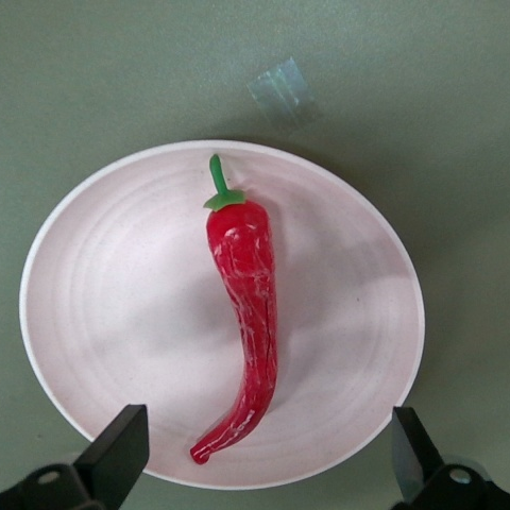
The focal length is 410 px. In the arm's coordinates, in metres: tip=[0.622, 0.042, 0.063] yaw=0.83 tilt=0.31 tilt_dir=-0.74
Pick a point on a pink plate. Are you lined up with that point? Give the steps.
Pink plate: at (115, 308)
Going straight down, the gripper lands at: (276, 353)
Offset right in the image ≈ -0.083 m
Offset up in the image ≈ 0.017 m
Image right, in the arm's axes = (cos(yaw), sin(yaw)) = (cos(0.83), sin(0.83)) = (0.675, 0.738)
Image up, in the arm's axes = (-sin(yaw), cos(yaw)) = (-0.738, 0.675)
Move = offset right × image right + offset up × image up = -0.083 × (0.675, 0.738) + 0.017 × (-0.738, 0.675) = (-0.069, -0.050) m
Goal = tip + move = (0.622, 0.042) + (-0.069, -0.050) = (0.553, -0.008) m
Length of the move = √((-0.069)² + (-0.050)²) = 0.085 m
Lined up (within 0.02 m)? 0.085 ≥ 0.02, so no
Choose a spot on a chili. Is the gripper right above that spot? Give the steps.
Chili: at (244, 318)
Going straight down, the gripper lands at: (276, 353)
Offset right in the image ≈ -0.013 m
Offset up in the image ≈ 0.023 m
Image right, in the arm's axes = (cos(yaw), sin(yaw)) = (cos(0.83), sin(0.83)) = (0.675, 0.738)
Image up, in the arm's axes = (-sin(yaw), cos(yaw)) = (-0.738, 0.675)
Move = offset right × image right + offset up × image up = -0.013 × (0.675, 0.738) + 0.023 × (-0.738, 0.675) = (-0.026, 0.006) m
Goal = tip + move = (0.622, 0.042) + (-0.026, 0.006) = (0.596, 0.048) m
Length of the move = √((-0.026)² + 0.006²) = 0.027 m
Lined up (within 0.02 m)? 0.027 ≥ 0.02, so no
